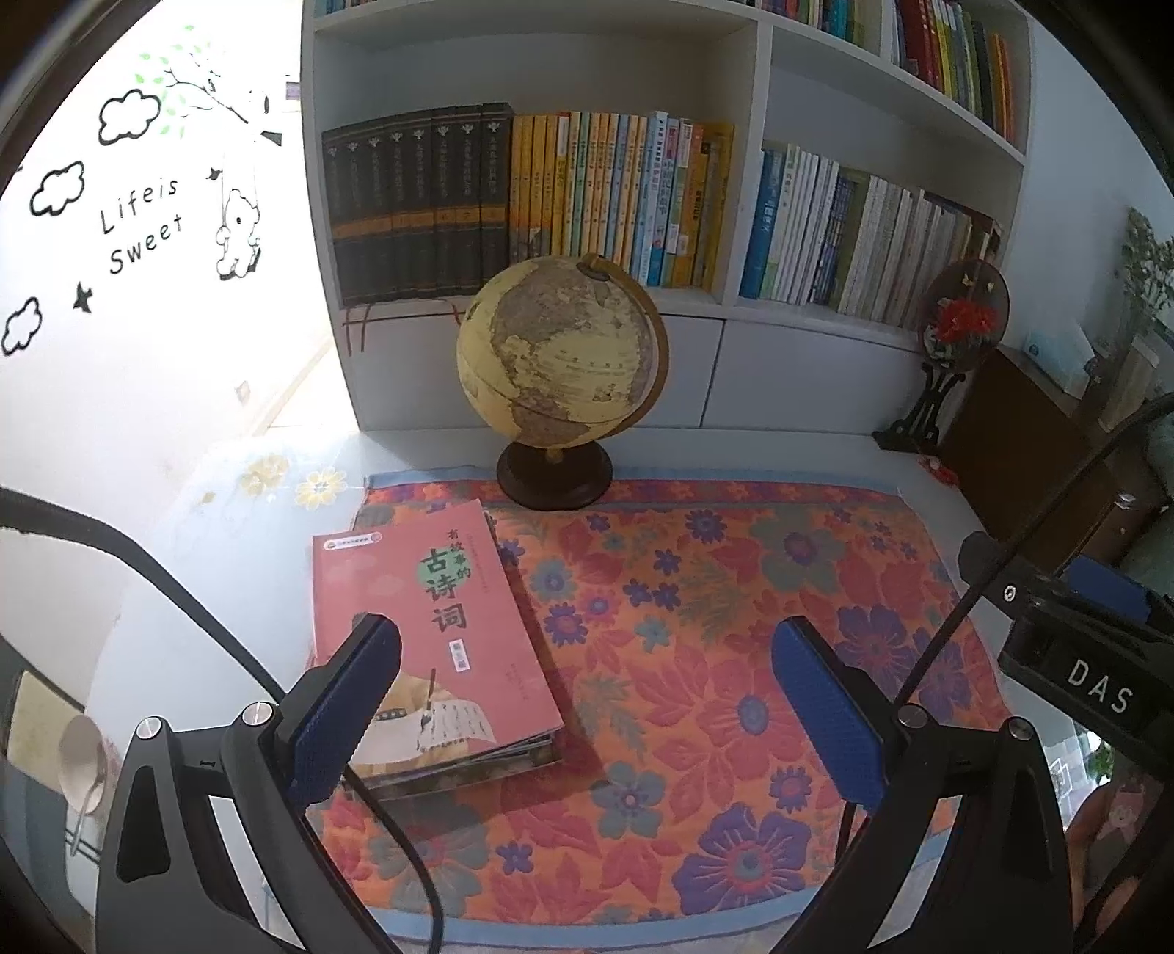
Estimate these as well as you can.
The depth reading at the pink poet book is 27 cm.
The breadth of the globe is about 19 cm.
